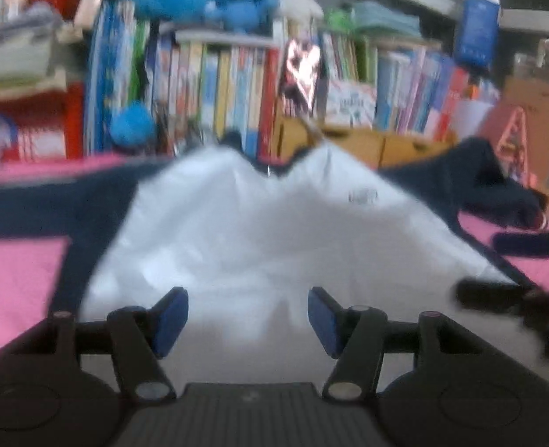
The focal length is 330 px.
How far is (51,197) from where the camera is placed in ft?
1.051

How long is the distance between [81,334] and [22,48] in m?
0.520

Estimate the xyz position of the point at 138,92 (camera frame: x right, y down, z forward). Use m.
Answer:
(-0.230, -0.224, 0.491)

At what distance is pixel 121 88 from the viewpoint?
0.477 metres

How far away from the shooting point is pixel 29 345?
67 mm

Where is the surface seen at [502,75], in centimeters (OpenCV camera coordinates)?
(62.3, -38.6, 65.4)

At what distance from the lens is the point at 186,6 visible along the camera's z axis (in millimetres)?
472

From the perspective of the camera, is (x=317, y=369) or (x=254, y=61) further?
(x=254, y=61)

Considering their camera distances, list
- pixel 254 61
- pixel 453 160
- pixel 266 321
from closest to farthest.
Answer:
pixel 266 321 < pixel 453 160 < pixel 254 61

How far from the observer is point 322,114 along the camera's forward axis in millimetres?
625

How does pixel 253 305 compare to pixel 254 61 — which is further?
pixel 254 61

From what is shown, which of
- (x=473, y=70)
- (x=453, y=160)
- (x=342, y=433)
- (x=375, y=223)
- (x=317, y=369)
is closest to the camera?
(x=342, y=433)

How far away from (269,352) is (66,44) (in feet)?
1.776

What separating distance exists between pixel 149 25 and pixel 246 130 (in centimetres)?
27.7

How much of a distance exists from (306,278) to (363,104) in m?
0.500

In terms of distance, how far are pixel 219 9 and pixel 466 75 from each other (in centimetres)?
62.7

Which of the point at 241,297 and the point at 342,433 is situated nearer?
the point at 342,433

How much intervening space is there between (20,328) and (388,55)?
2.522 ft

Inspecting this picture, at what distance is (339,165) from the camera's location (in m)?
0.454

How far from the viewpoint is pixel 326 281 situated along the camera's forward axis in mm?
251

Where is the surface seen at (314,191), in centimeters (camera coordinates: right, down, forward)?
(5.3, -4.1, 42.7)

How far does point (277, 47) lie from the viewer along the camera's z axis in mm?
541

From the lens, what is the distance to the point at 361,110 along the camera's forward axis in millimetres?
632
